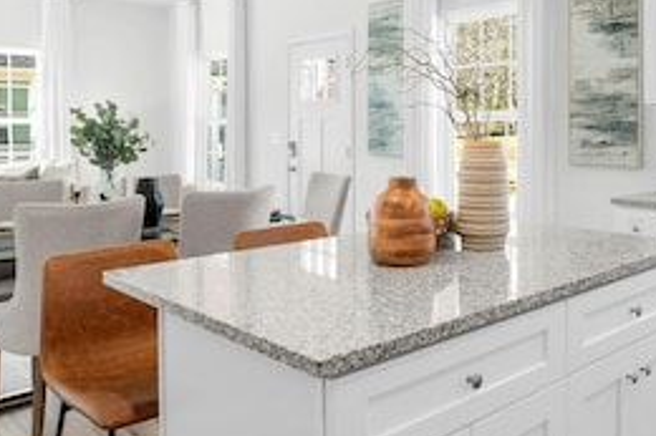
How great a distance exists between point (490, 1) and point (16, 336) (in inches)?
136

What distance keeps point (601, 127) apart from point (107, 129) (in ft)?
9.72

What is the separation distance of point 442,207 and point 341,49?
169 inches

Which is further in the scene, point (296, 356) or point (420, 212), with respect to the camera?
point (420, 212)

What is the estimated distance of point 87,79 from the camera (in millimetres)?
8194

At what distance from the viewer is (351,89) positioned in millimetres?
5923

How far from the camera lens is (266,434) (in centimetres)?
132

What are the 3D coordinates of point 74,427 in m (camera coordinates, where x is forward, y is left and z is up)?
(3.22, 1.01, -0.84)

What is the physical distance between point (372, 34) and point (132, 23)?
3.87 metres

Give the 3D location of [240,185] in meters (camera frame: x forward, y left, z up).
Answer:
(7.33, 0.84, 0.37)

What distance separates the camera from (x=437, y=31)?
16.3ft

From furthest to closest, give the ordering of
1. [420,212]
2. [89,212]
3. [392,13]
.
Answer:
[392,13] → [89,212] → [420,212]

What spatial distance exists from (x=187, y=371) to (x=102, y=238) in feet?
4.55

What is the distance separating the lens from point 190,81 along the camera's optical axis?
8.35m

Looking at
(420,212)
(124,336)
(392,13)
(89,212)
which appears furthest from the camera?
(392,13)

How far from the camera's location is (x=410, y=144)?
5096mm

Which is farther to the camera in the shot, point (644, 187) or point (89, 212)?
point (644, 187)

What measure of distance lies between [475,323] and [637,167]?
2.83 meters

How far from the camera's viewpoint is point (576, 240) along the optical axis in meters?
2.07

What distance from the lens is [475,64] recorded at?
191 inches

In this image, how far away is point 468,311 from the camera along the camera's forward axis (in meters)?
1.37

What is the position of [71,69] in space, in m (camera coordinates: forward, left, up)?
(8.02, 2.76, 1.69)

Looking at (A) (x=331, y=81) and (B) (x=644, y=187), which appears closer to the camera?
(B) (x=644, y=187)
